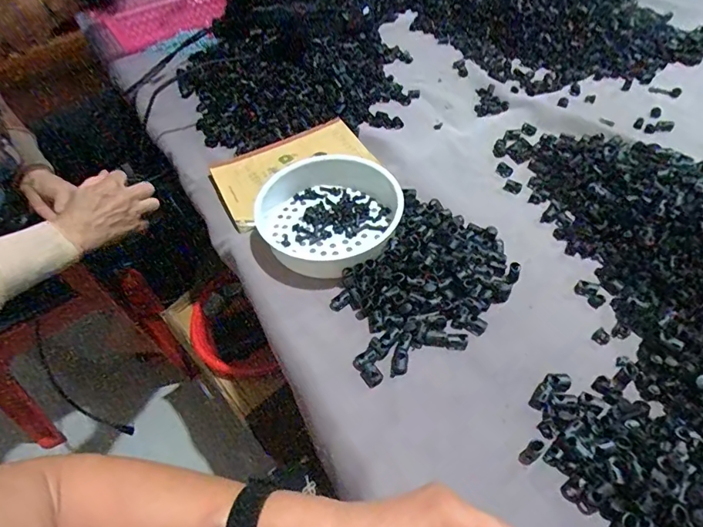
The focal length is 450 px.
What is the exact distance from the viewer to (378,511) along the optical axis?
29.2 centimetres

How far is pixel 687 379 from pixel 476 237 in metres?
0.23

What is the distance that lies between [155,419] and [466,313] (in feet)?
2.86

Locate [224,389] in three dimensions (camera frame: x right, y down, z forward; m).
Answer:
(-0.189, 0.188, 0.670)

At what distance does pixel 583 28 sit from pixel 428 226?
20.44 inches

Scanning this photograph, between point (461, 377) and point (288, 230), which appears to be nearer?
point (461, 377)

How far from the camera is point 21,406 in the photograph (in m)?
0.87

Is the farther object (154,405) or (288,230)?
(154,405)

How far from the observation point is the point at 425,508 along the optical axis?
284 millimetres

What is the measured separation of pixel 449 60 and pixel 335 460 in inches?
27.00

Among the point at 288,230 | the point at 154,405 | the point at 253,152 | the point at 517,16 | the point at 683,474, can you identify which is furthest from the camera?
the point at 154,405

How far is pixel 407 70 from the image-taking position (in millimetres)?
779

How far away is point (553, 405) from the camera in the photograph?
38.1cm

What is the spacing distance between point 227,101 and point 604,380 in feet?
2.02

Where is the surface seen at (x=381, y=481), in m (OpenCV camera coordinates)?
(0.025, 0.179, 0.370)

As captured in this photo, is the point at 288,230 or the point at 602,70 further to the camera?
the point at 602,70

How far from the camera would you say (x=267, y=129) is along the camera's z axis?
0.65 meters

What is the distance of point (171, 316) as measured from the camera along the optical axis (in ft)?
2.56

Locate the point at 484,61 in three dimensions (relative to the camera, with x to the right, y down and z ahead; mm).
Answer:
(228, -346, 768)

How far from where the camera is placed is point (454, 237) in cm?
49.0

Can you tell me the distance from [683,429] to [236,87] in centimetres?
68.4

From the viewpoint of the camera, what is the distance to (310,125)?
66.3 cm

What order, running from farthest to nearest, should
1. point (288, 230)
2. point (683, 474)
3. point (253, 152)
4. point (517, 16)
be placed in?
point (517, 16)
point (253, 152)
point (288, 230)
point (683, 474)
